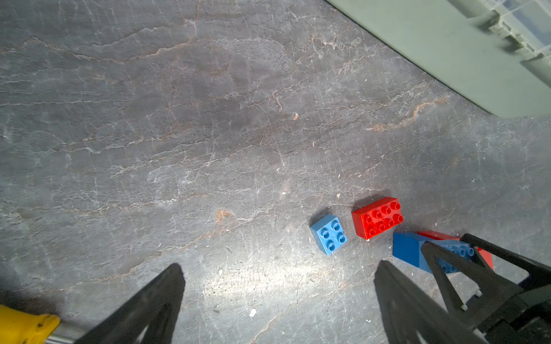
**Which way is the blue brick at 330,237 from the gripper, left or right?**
right

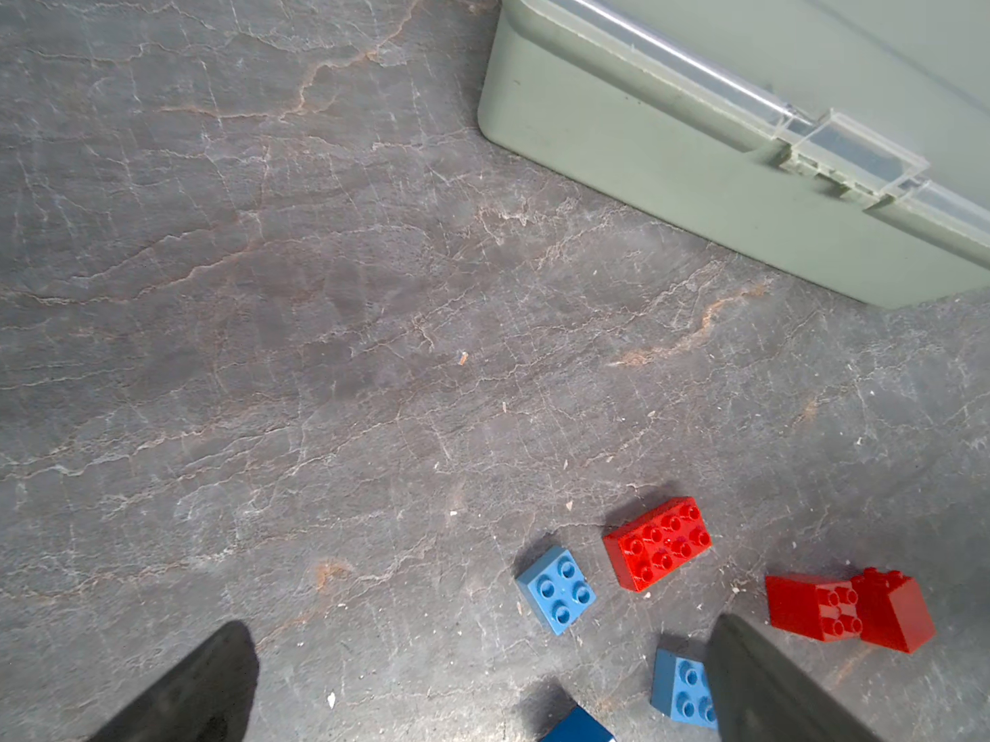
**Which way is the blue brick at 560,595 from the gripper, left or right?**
right

